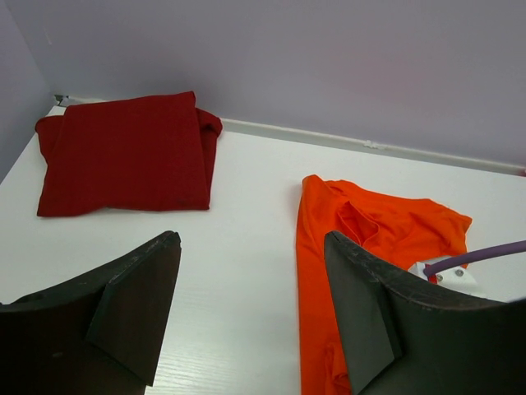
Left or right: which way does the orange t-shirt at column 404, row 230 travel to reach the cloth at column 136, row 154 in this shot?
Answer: left
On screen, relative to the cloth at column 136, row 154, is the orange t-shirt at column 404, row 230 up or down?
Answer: down
